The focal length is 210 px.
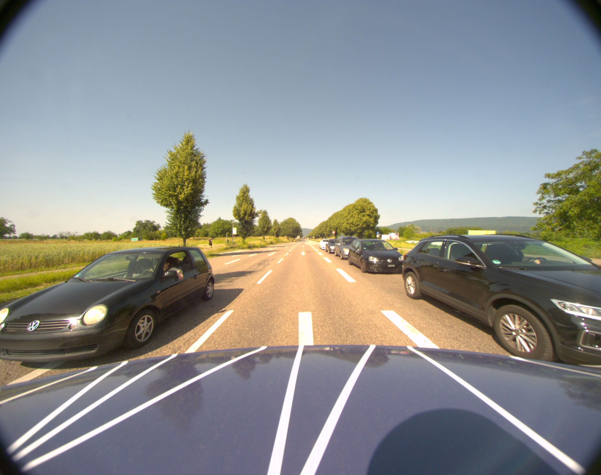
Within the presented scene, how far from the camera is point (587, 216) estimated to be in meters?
20.1

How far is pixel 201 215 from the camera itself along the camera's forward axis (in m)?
19.1

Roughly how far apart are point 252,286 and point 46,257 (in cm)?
1554

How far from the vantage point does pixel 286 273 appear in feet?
33.2

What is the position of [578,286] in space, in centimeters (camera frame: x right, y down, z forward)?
(352, 58, 268)

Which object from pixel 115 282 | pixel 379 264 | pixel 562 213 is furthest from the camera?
pixel 562 213

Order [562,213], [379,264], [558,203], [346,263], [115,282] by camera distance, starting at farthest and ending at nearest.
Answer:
[558,203], [562,213], [346,263], [379,264], [115,282]

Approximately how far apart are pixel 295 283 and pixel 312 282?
66 centimetres

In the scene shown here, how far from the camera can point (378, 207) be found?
7655 centimetres

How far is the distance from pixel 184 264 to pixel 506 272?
6368 millimetres

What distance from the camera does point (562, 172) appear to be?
22.8 m

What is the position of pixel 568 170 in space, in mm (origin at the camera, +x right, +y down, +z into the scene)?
(28873, -7503, 22832)

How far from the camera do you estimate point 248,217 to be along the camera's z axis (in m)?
37.1

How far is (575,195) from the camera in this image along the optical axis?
21.6m

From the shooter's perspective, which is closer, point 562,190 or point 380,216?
point 562,190

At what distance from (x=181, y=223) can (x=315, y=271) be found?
45.7ft

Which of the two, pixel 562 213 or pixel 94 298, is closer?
pixel 94 298

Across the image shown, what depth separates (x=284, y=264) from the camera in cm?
1345

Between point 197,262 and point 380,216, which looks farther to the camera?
point 380,216

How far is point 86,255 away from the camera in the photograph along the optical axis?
15.6 meters

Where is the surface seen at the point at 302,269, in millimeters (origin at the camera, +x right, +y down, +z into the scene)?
(27, 1574, 11180)

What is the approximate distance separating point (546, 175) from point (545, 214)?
15.5ft

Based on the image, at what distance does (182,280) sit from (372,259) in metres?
6.91
